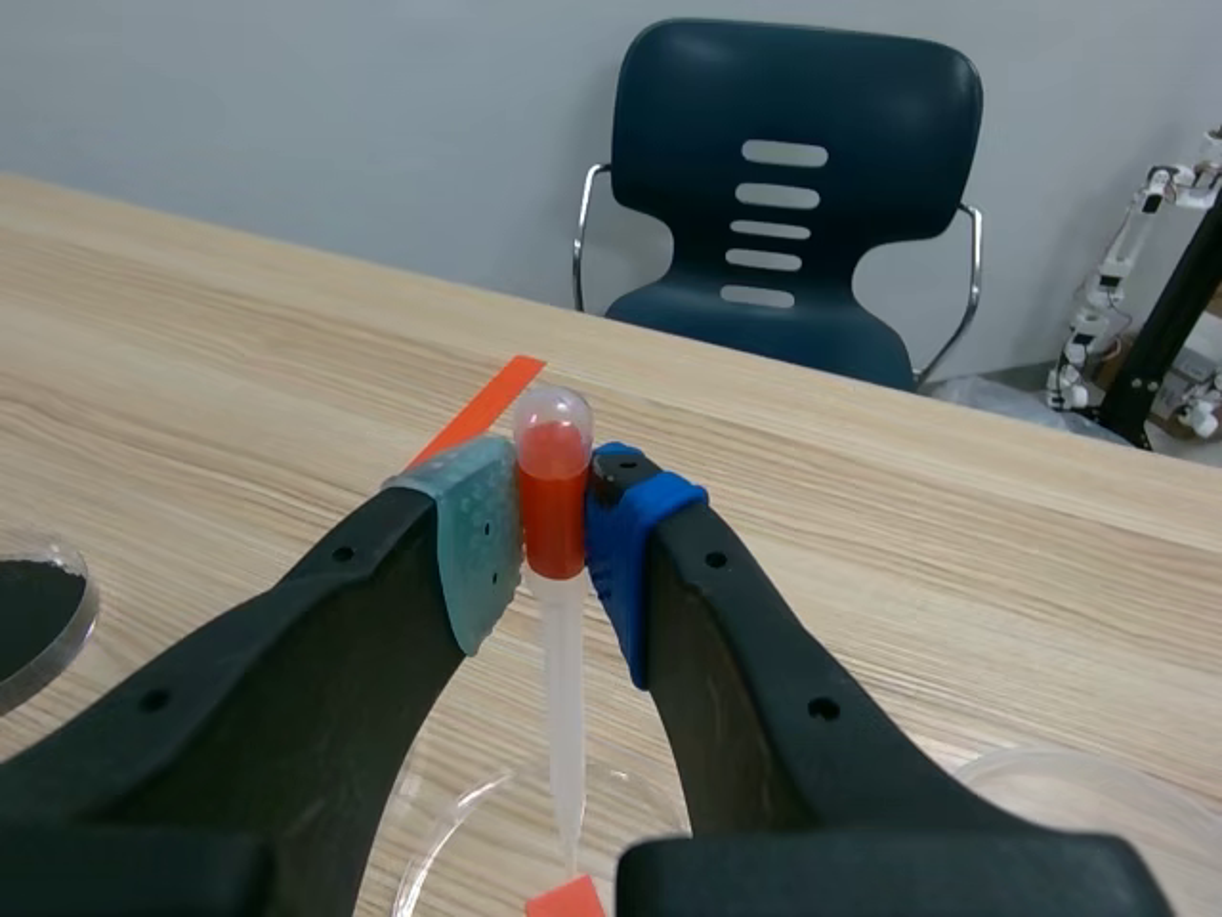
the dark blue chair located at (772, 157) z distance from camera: 971 mm
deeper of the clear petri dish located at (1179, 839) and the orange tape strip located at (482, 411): the orange tape strip
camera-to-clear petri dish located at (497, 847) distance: 227 mm
